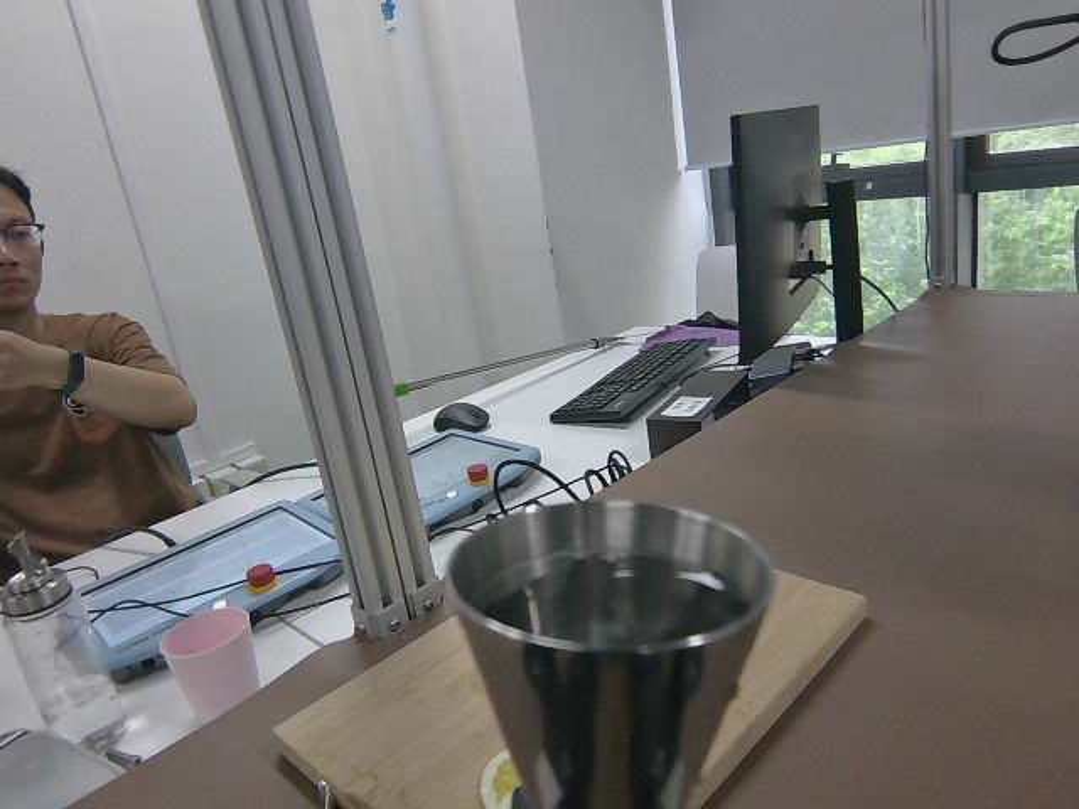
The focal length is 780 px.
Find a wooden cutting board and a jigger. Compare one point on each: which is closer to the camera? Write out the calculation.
Wooden cutting board: at (407, 737), depth ~ 46.9 cm
Jigger: at (612, 614), depth ~ 12.4 cm
Depths: 12.4 < 46.9
Closer to the camera: jigger
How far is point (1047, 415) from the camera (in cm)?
82.1
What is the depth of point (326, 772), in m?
0.451
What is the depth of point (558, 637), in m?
0.124
